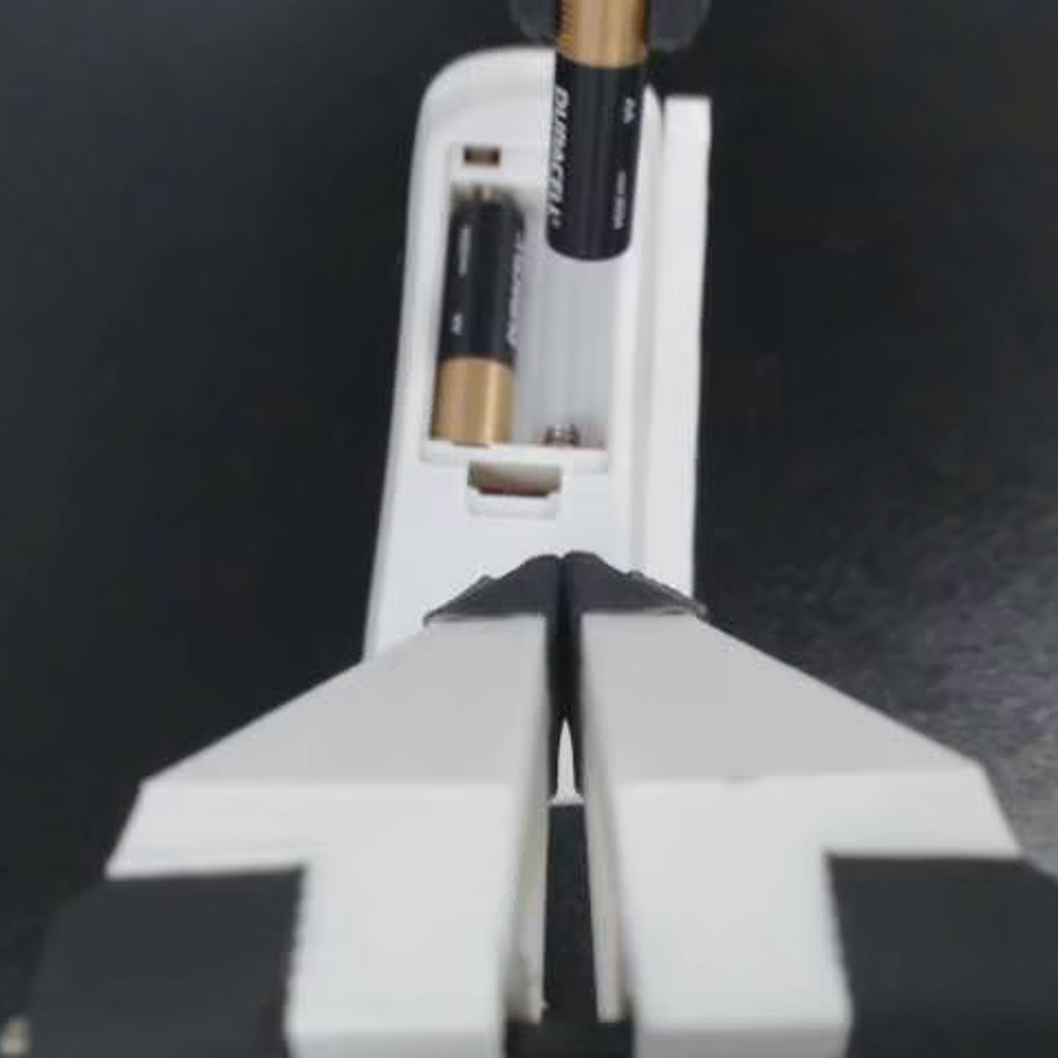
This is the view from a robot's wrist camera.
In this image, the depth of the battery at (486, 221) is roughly 252 mm.
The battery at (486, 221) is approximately 12 mm in width.
